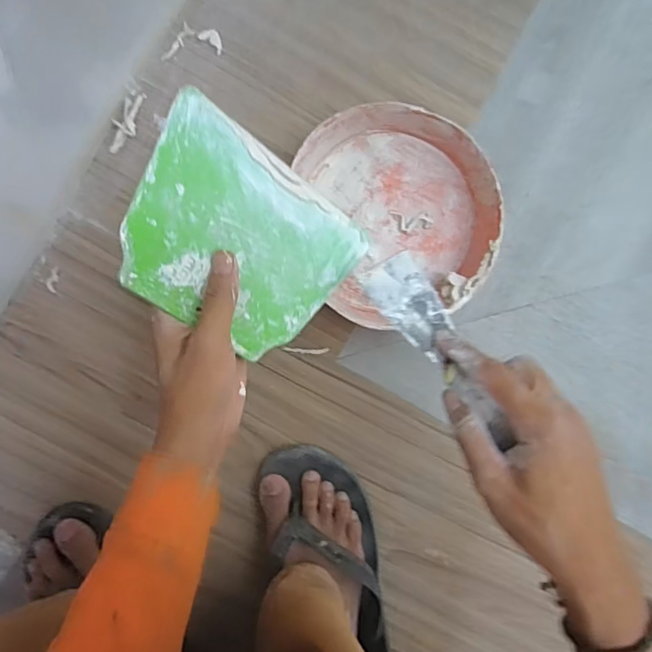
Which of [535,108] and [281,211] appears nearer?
[281,211]

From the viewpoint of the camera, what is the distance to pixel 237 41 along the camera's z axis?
20.01 inches

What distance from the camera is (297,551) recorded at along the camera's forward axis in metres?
0.50

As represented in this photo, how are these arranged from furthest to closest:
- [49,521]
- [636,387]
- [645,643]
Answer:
[636,387] → [49,521] → [645,643]

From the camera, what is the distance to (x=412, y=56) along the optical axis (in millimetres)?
531

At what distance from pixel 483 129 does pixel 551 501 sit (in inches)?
14.96

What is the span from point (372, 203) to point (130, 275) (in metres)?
0.29

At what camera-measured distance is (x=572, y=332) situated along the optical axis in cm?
55.5

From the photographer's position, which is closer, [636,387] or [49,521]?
[49,521]

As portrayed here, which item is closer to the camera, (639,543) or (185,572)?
(185,572)

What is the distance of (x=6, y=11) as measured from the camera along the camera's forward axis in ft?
0.97

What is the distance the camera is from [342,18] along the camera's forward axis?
52.1 cm

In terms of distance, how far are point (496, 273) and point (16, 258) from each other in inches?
18.60

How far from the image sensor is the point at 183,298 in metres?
0.34

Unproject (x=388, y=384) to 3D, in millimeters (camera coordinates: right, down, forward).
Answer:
(64, 57, 539)

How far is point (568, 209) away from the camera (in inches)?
21.79

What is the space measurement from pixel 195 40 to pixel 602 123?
17.17 inches

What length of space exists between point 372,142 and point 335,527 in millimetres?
386

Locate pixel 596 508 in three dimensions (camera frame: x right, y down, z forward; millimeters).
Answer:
(158, 105, 316)

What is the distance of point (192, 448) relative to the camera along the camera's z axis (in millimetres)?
326

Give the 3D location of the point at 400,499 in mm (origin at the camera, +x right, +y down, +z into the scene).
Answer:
(76, 177, 552)

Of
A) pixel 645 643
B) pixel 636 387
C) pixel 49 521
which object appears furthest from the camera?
pixel 636 387

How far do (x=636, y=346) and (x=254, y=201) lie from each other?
45.5cm
